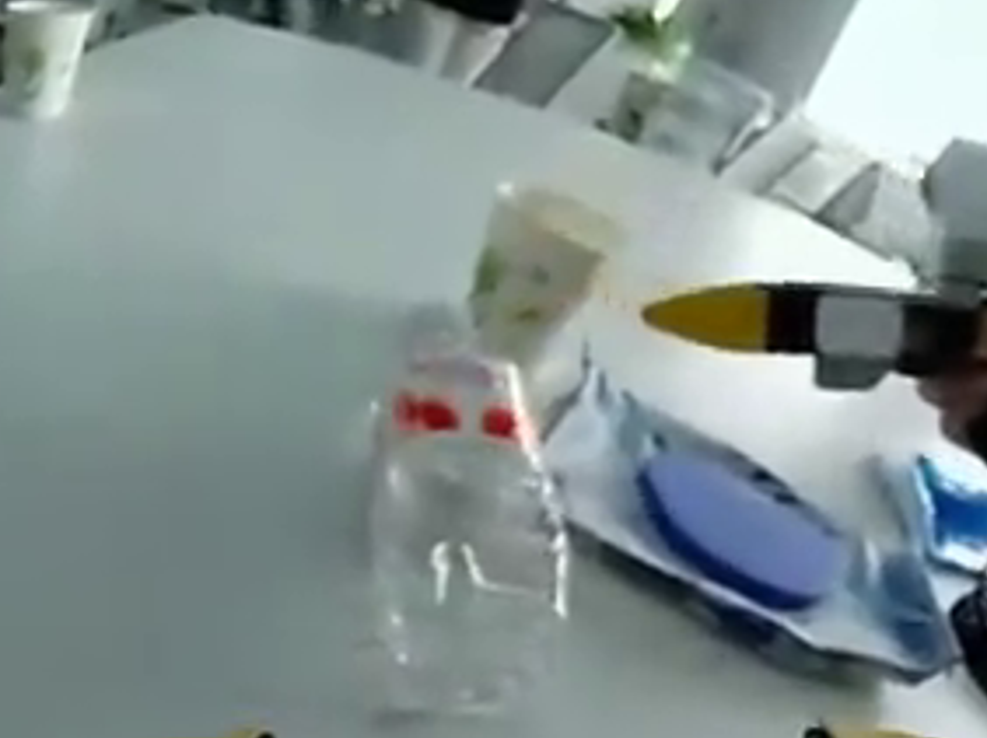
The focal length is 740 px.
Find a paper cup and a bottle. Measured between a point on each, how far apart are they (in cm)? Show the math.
Paper cup: at (544, 253), depth ≈ 33.4 cm
Bottle: at (467, 515), depth ≈ 20.8 cm
Gap in the image plane ≈ 10.7 cm
Depth gap = 33.4 − 20.8 = 12.6 cm
Straight-line distance = √(gap in the image plane² + depth gap²) = √(10.7² + 12.6²) = 16.5 cm
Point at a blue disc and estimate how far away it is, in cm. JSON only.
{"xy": [764, 543], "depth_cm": 32.0}
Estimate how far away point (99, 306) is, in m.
0.29
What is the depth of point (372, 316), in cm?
37.2
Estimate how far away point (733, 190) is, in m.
1.15
